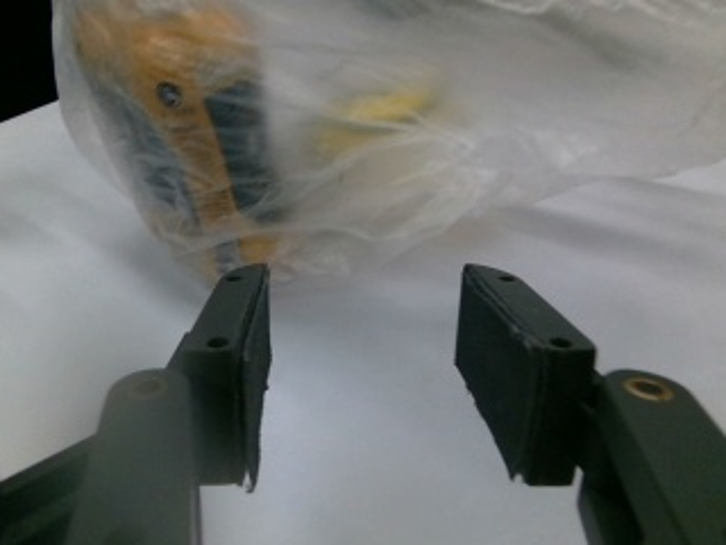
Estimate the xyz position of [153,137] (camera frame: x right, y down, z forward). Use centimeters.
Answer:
(-9.5, -6.1, 21.6)

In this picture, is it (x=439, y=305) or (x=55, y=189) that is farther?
(x=55, y=189)

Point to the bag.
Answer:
(386, 137)

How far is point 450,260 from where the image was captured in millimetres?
268

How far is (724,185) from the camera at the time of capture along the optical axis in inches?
11.59

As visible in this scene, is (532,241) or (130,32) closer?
(130,32)

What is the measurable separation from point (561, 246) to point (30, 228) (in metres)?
0.350

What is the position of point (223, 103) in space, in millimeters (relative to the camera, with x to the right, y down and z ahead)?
(-60, -72, 206)

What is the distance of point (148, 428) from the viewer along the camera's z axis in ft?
0.200

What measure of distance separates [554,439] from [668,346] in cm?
17.1

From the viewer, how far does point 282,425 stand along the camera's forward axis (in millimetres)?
201

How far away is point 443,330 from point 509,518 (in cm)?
8.5

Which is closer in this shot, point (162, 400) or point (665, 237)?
point (162, 400)

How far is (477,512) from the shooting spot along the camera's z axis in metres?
0.171

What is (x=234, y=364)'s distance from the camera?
71 mm

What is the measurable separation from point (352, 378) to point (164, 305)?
0.116 m

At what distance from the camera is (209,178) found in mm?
221

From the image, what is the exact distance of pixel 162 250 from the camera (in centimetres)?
29.9
